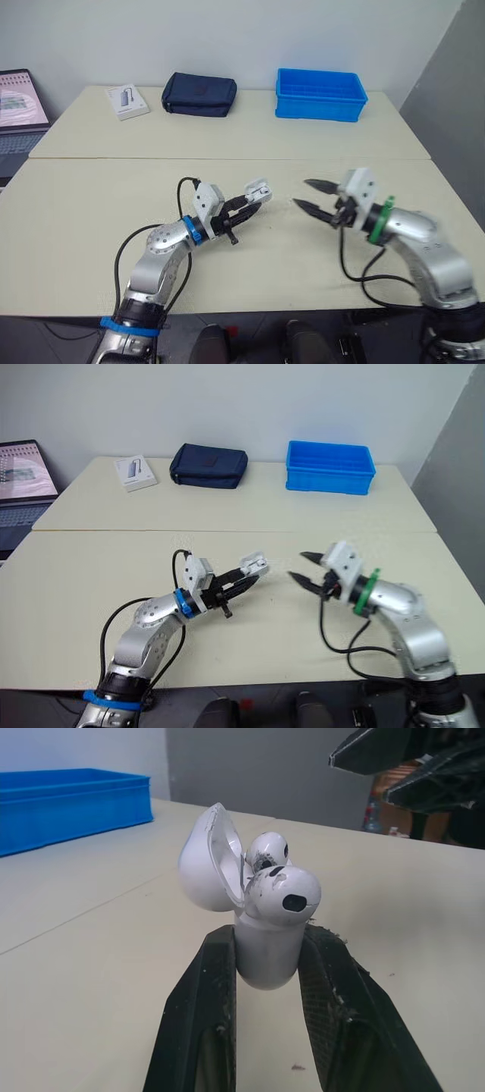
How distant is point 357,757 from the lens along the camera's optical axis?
16.0 centimetres

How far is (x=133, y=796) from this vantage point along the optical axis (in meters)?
0.55

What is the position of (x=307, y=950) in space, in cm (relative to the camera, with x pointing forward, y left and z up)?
(8.0, -1.7, -1.1)

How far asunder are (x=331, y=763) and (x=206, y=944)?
13.2 cm

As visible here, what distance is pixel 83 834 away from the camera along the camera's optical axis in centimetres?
48.6

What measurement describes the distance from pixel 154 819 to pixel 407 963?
536 millimetres

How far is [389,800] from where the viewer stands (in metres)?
0.14

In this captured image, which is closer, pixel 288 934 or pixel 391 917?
pixel 288 934

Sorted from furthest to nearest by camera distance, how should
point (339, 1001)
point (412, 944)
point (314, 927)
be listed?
point (412, 944) > point (314, 927) > point (339, 1001)

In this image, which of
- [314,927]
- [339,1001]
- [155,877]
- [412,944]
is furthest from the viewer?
[155,877]

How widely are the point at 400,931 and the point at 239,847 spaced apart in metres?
0.21

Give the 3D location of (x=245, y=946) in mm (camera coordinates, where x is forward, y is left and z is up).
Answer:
(82, -1, -10)

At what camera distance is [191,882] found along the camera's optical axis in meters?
0.08

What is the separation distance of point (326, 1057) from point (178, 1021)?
34mm

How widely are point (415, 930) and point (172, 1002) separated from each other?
256 millimetres

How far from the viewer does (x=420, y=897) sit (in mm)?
317

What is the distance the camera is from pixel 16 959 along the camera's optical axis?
217mm

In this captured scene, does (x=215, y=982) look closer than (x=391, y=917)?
Yes

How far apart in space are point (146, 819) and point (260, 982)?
0.57 metres

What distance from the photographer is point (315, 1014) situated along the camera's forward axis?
72 millimetres

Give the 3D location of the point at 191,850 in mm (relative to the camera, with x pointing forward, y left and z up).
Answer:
(81, 14, 16)

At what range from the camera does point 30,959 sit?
0.22 m

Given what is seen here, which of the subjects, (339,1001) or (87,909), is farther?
(87,909)
